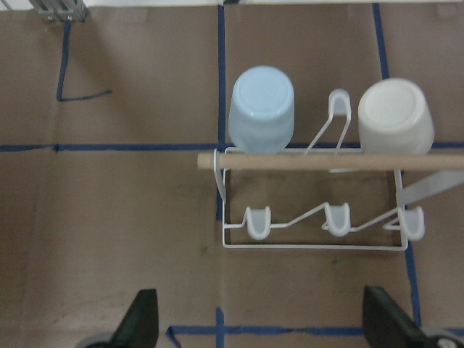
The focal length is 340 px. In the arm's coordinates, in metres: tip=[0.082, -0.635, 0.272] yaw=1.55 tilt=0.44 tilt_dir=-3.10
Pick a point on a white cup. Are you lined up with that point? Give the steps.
White cup: at (394, 114)
Where the gripper would land: (251, 291)
Offset right in the image ≈ 0.135 m
Offset up in the image ≈ 0.154 m
Image right, in the arm's axes = (cos(yaw), sin(yaw)) = (cos(1.55), sin(1.55)) = (0.021, 1.000)
Image up, in the arm's axes = (-sin(yaw), cos(yaw)) = (-1.000, 0.021)
Move = offset right × image right + offset up × image up = 0.135 × (0.021, 1.000) + 0.154 × (-1.000, 0.021) = (-0.151, 0.138) m
Target = tip + move = (0.082, -0.635) + (-0.151, 0.138) = (-0.069, -0.497) m
Length of the move = √((-0.151)² + 0.138²) = 0.205 m
Lined up (within 0.02 m)? 0.205 ≥ 0.02, so no
